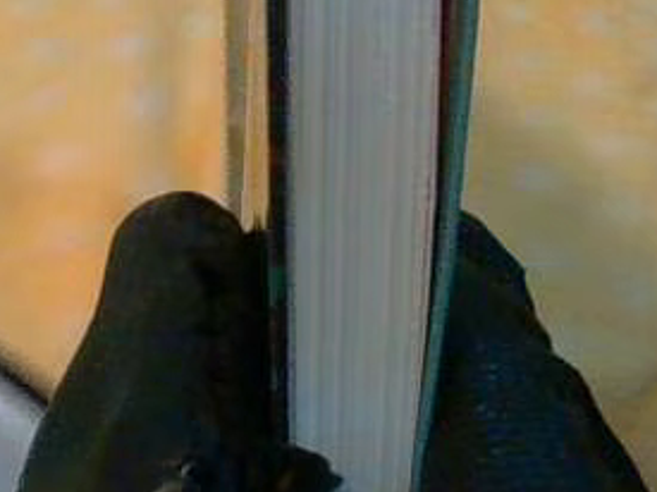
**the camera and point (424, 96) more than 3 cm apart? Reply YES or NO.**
YES

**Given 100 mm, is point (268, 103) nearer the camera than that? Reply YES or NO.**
YES

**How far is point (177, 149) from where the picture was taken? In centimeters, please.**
Looks like 25.6 cm.

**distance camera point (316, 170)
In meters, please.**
Close to 0.063 m.

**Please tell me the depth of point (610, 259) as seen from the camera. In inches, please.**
Close to 11.5 in.

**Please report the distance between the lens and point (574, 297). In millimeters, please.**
Point (574, 297) sits about 282 mm away.

